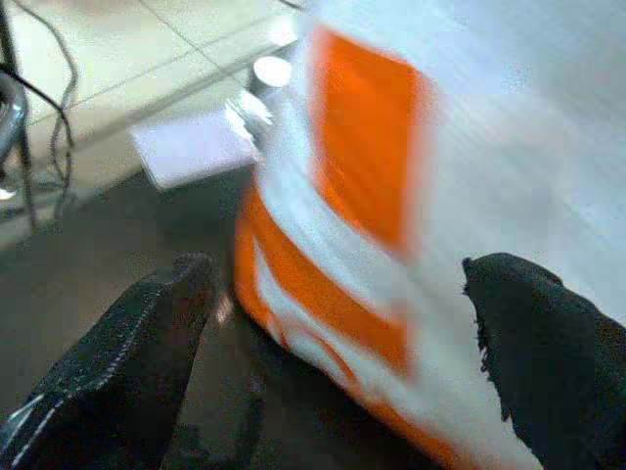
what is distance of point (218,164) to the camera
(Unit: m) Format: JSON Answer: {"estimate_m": 0.305}
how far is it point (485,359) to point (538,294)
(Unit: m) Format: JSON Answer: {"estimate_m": 0.040}
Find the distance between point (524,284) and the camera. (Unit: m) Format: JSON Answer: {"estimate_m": 0.081}
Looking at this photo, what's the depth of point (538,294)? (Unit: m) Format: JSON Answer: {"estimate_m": 0.076}
